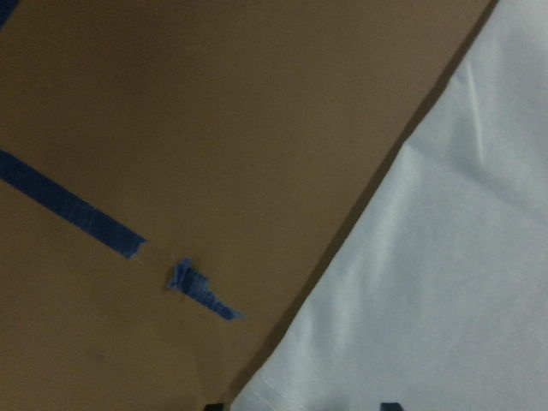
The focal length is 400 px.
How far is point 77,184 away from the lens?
0.501ft

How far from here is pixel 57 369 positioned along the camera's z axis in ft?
0.509

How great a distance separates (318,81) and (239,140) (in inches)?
1.55

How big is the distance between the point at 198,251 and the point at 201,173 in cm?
3.1

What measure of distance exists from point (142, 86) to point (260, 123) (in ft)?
0.155

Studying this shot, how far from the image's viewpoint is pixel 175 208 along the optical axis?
0.156 metres

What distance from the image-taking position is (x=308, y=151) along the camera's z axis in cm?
15.9

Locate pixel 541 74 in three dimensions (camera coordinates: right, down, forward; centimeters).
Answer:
(11.1, -5.6, 16.5)

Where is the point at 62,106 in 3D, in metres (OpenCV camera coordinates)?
(-0.080, -0.038, 0.151)

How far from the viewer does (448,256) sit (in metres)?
0.165

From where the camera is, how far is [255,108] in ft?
0.514

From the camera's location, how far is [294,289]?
6.33 inches

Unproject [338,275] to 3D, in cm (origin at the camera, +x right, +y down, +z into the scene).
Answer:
(2.6, 2.7, 16.2)

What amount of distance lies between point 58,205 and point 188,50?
7.8 centimetres

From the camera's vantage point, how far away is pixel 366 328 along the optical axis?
16.4 centimetres

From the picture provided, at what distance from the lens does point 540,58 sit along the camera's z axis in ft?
0.540

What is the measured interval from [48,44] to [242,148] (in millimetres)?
82
